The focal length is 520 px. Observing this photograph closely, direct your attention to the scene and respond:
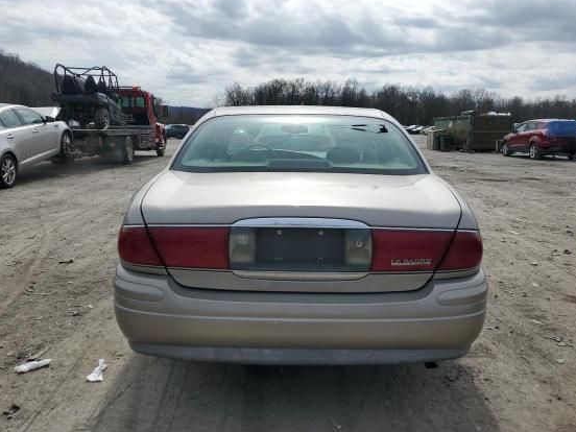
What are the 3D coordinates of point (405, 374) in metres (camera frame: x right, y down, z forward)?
(0.73, 0.98, 3.22)

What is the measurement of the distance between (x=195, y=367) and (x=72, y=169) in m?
13.0

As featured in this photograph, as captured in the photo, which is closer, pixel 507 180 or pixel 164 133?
pixel 507 180

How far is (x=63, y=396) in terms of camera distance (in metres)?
2.90

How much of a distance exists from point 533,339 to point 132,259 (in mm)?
2848

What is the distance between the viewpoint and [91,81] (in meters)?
16.4

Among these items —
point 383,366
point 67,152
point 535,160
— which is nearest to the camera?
point 383,366

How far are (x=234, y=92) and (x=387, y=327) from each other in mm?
62019

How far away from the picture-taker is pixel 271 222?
2.39m

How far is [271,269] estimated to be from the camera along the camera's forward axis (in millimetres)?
2423

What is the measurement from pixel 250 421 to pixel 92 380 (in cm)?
105

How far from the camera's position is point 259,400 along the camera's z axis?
9.44ft

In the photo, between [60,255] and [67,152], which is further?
[67,152]

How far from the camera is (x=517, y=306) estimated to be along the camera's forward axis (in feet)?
14.3

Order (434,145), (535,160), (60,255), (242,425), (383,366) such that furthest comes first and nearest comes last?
1. (434,145)
2. (535,160)
3. (60,255)
4. (383,366)
5. (242,425)

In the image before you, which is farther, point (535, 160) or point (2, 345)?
point (535, 160)

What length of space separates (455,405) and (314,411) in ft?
2.57

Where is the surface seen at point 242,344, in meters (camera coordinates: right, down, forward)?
(-0.21, 0.60, 2.42)

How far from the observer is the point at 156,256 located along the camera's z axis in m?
2.49

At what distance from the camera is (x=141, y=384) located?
303cm

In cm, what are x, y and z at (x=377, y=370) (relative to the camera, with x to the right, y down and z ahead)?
(56, 97, 325)

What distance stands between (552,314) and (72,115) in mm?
14937

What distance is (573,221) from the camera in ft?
26.2
